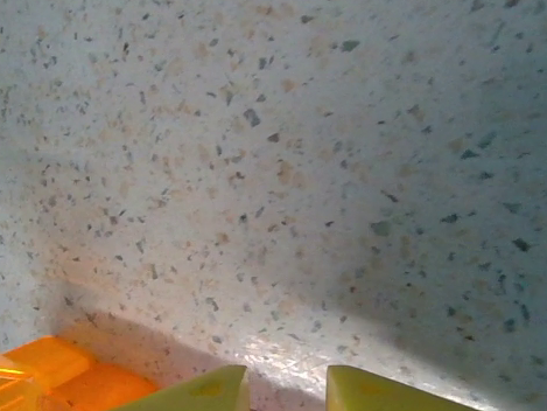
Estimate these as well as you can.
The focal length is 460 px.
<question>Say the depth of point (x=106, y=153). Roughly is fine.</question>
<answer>approximately 0.14m</answer>
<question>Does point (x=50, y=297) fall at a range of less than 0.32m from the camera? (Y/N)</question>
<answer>Y</answer>
